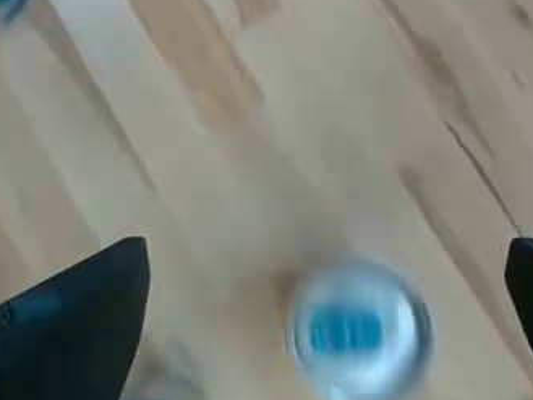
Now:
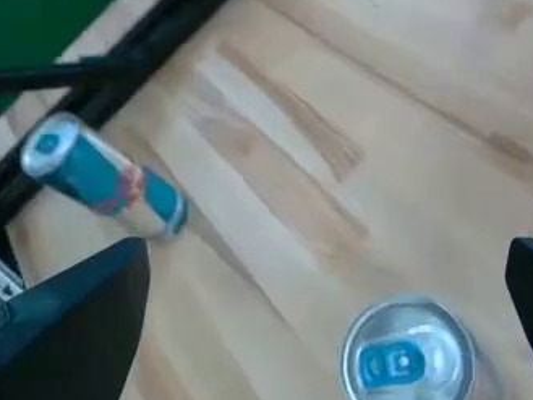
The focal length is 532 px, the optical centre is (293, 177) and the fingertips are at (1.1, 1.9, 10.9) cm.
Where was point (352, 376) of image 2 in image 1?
[298, 329]
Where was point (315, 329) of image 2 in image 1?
[186, 200]
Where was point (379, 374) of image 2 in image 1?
[335, 341]
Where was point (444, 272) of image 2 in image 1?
[338, 171]
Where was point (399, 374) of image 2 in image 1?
[354, 345]
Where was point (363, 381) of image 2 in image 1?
[312, 341]
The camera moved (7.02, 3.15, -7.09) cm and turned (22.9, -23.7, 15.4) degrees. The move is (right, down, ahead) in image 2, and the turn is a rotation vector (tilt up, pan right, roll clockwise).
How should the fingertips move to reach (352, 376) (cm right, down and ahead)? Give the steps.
Same point in image 1: (298, 329)
Lens distortion: small
Without the rotation = (298, 329) rotated by (-22.9, 23.7, -15.4) degrees = (662, 601)
Shift in x = 662 - 352 = 310 px
Pixels from centre = 662 - 293 = 369 px
Depth = (focal length × move right - pixels from centre × move ahead) / shift = (532 × 7.02 - 369 × (-7.09)) / 310 = (3734.64 - (-2616.21)) / 310 = 6350.85 / 310 = 20.5 cm
Right of the camera = (x - centre x) × depth / focal length = (352 - 293) × 20.5 / 532 = 2.3 cm
Down from the camera = (y - centre y) × depth / focal length = (376 - 177) × 20.5 / 532 = 7.7 cm
From the fingertips = (right, down, depth) - fingertips = (2.3, 7.7, 20.5) - (1.1, 1.9, 10.9) = (1.2, 5.8, 9.6) cm
If I closed now, would that point be between the fingertips? no
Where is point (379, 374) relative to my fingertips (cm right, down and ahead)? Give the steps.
Same point in image 1: (335, 341)
Lens distortion: small
Without the rotation = (335, 341) rotated by (-22.9, 23.7, -15.4) degrees = (730, 619)
Shift in x = 730 - 379 = 351 px
Pixels from centre = 730 - 293 = 437 px
Depth = (focal length × move right - pixels from centre × move ahead) / shift = (532 × 7.02 - 437 × (-7.09)) / 351 = (3734.64 - (-3098.33)) / 351 = 6832.97 / 351 = 19.5 cm
Right of the camera = (x - centre x) × depth / focal length = (379 - 293) × 19.5 / 532 = 3.2 cm
Down from the camera = (y - centre y) × depth / focal length = (374 - 177) × 19.5 / 532 = 7.2 cm
From the fingertips = (right, down, depth) - fingertips = (3.2, 7.2, 19.5) - (1.1, 1.9, 10.9) = (2.1, 5.3, 8.6) cm
If I closed now, would that point be between the fingertips? no
